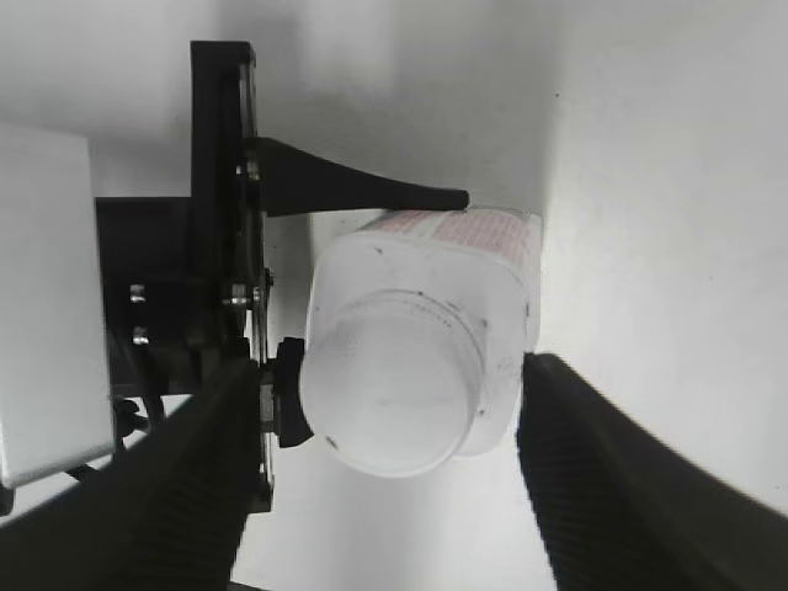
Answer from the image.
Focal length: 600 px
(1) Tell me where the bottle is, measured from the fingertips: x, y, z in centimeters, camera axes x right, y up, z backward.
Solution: (0.6, 1.6, 0.3)
